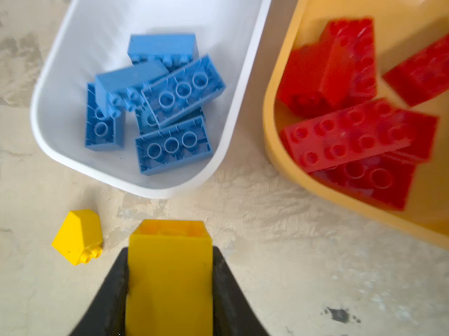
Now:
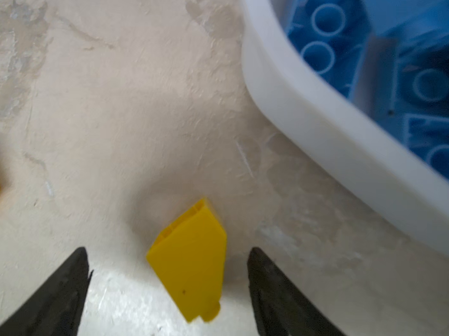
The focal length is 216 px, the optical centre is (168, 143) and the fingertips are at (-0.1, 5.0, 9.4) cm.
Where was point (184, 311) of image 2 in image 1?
[72, 261]
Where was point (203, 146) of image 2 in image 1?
[83, 185]
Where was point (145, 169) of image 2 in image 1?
[60, 209]
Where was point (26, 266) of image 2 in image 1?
[13, 292]
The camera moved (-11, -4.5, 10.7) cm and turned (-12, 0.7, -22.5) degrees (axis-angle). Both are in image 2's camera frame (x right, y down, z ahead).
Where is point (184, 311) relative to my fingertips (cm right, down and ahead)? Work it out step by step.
Match in image 1: (72, 261)
Lens distortion: small
Without the rotation = (72, 261) rotated by (12, -0.7, 22.5) degrees = (48, 167)
Parallax in y = 167 - 311 = -144 px
Pixels from centre = 167 - 143 = 24 px
Depth = (focal length · move down - pixels from centre · move ahead) / parallax = (216 · (-4.5) - 24 · 10.7) / (-144) = (-972 - 256.8) / (-144) = -1228.8 / (-144) = 8.5 cm
Right of the camera ≈ 0.7 cm
Down from the camera ≈ 6.3 cm
From the fingertips = (right, down, depth) - fingertips = (0.7, 6.3, 8.5) - (-0.1, 5.0, 9.4) = (0.8, 1.3, -0.9) cm
Would closing now pinch that exact spot? yes
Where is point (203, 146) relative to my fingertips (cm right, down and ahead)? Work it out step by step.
Match in image 1: (83, 185)
Lens distortion: small
Without the rotation = (83, 185) rotated by (12, -0.7, 22.5) degrees = (79, 104)
Parallax in x = 79 - 203 = -124 px
Pixels from centre = 79 - 168 = -89 px
Depth = (focal length · move right - pixels from centre · move ahead) / parallax = (216 · (-11) - (-89) · 10.7) / (-124) = (-2376 - (-952.3)) / (-124) = -1423.7 / (-124) = 11.5 cm
Right of the camera = (x - centre x) · depth / focal length = (203 - 168) · 11.5 / 216 = 1.9 cm
Down from the camera = (y - centre y) · depth / focal length = (146 - 143) · 11.5 / 216 = 0.2 cm
From the fingertips = (right, down, depth) - fingertips = (1.9, 0.2, 11.5) - (-0.1, 5.0, 9.4) = (2.0, -4.8, 2.1) cm
Would closing now pinch that exact spot? no
